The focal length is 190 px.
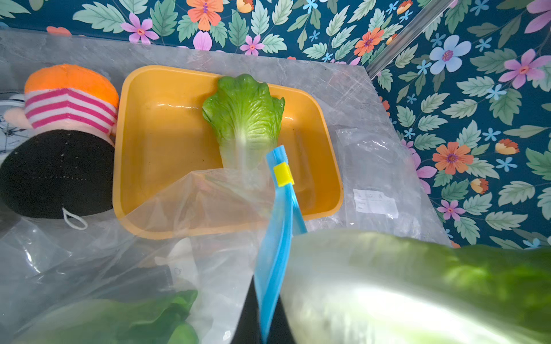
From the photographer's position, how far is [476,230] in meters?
0.520

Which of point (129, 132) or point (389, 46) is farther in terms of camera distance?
point (389, 46)

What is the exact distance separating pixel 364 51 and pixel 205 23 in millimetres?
492

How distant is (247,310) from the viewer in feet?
0.231

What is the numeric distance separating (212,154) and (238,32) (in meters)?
0.290

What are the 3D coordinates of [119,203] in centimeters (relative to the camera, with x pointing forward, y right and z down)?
(22.1, -16.9, 3.3)

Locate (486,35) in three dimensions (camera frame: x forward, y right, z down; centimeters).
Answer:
(45.0, 51.7, -30.2)

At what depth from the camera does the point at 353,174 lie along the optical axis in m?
0.467

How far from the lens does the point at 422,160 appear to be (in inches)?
23.91

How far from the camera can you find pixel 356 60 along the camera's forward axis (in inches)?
25.24

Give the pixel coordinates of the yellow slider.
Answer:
(283, 175)

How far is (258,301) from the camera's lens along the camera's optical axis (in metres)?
0.075

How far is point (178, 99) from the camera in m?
0.354

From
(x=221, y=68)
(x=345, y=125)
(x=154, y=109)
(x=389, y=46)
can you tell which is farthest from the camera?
(x=389, y=46)

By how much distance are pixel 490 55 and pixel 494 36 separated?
36mm

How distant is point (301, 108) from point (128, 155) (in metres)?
0.332

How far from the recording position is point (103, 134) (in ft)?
0.812

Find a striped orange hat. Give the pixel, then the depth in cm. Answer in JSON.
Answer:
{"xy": [69, 98], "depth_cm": 22.1}

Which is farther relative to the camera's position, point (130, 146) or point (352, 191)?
point (352, 191)
